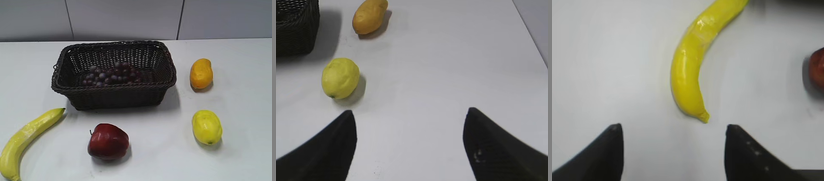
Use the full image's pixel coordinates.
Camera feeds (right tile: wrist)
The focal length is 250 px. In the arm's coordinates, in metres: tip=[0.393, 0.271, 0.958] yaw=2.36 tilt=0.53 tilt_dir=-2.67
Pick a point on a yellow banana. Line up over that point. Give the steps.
Yellow banana: pixel (702, 51)
Going straight down, the gripper lands at: (644, 123)
Gap right in the image ≈ 0.063 m
Gap up in the image ≈ 0.083 m
Image right, in the arm's axes = (cos(yaw), sin(yaw)) = (cos(2.36), sin(2.36)) = (-0.710, 0.704)
Image up, in the arm's axes = (-sin(yaw), cos(yaw)) = (-0.704, -0.710)
Move = gap right × image right + gap up × image up = 0.063 × (-0.710, 0.704) + 0.083 × (-0.704, -0.710) = (-0.103, -0.015) m
Target = tip + move = (0.393, 0.271) + (-0.103, -0.015) = (0.290, 0.256) m
Length of the move = √((-0.103)² + (-0.015)²) = 0.104 m
Lined up to begin with (within 0.02 m)? 0.104 ≥ 0.02, so no
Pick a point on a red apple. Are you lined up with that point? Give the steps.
Red apple: pixel (822, 68)
Going straight down, the gripper lands at: (644, 123)
Gap right in the image ≈ 0.202 m
Gap up in the image ≈ 0.067 m
Image right, in the arm's axes = (cos(yaw), sin(yaw)) = (cos(2.36), sin(2.36)) = (-0.710, 0.704)
Image up, in the arm's axes = (-sin(yaw), cos(yaw)) = (-0.704, -0.710)
Move = gap right × image right + gap up × image up = 0.202 × (-0.710, 0.704) + 0.067 × (-0.704, -0.710) = (-0.191, 0.095) m
Target = tip + move = (0.393, 0.271) + (-0.191, 0.095) = (0.202, 0.366) m
Length of the move = √((-0.191)² + 0.095²) = 0.213 m
Lined up (within 0.02 m)? 0.213 ≥ 0.02, so no
